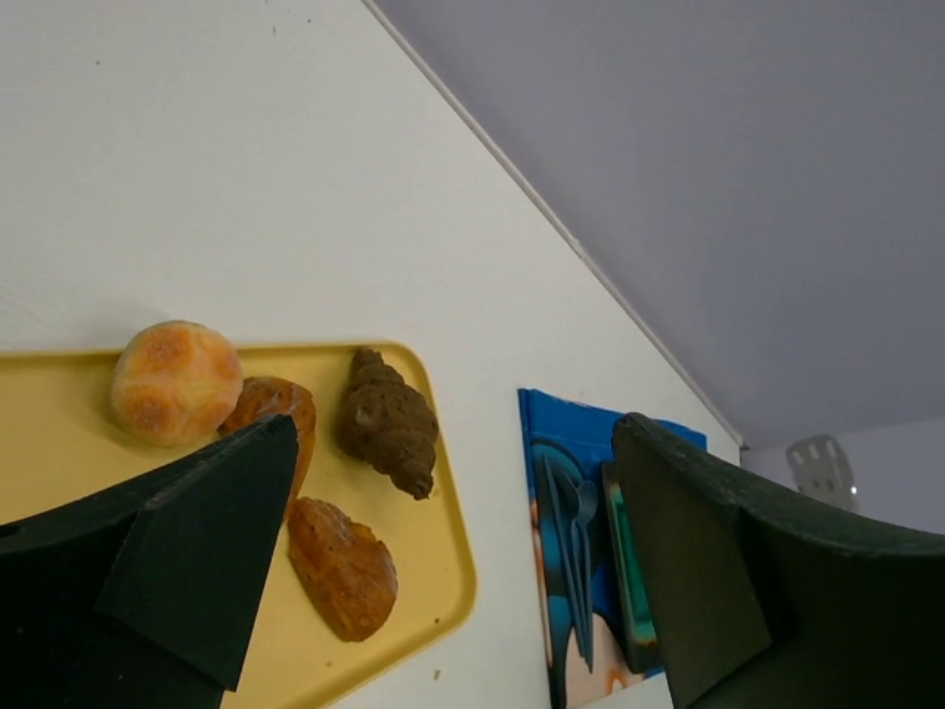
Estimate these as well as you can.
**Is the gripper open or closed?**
Open

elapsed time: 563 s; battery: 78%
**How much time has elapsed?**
563 s

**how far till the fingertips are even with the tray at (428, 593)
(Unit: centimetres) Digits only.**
5.2

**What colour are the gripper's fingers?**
Black

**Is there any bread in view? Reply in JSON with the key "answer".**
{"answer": "yes"}

